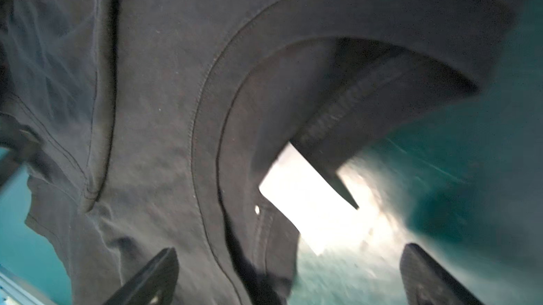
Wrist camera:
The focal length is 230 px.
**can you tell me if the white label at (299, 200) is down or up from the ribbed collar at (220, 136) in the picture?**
down

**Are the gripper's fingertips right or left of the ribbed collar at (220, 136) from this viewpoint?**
right

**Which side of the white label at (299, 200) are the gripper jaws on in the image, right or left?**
left

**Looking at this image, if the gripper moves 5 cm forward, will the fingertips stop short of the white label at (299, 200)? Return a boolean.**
false

